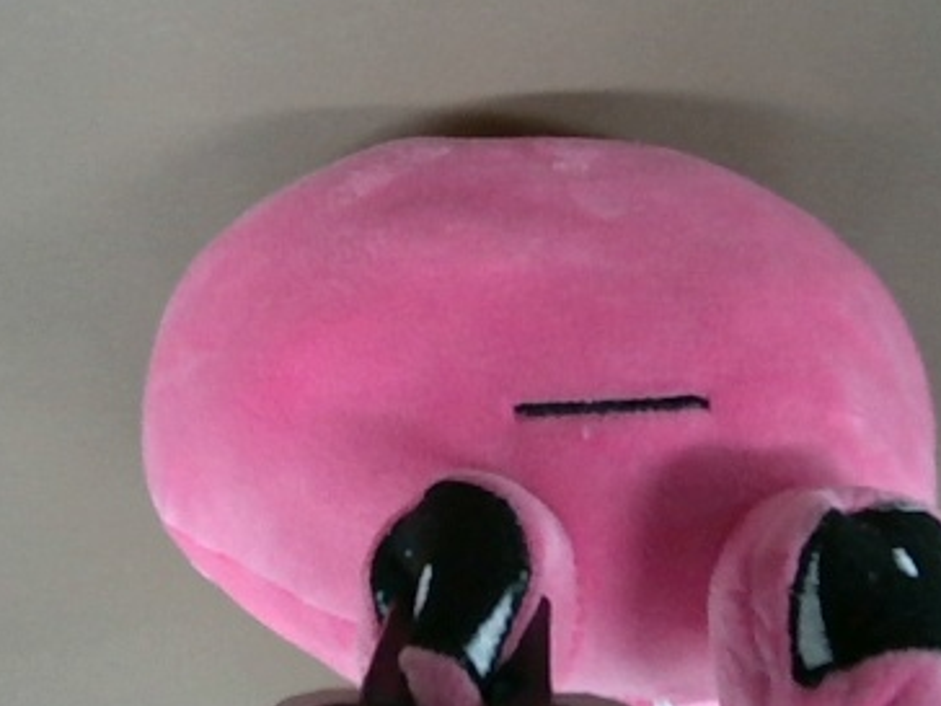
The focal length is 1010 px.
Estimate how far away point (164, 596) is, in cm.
36.5
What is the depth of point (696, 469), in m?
0.189
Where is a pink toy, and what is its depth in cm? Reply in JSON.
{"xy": [546, 378], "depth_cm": 19.2}
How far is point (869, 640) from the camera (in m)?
0.147
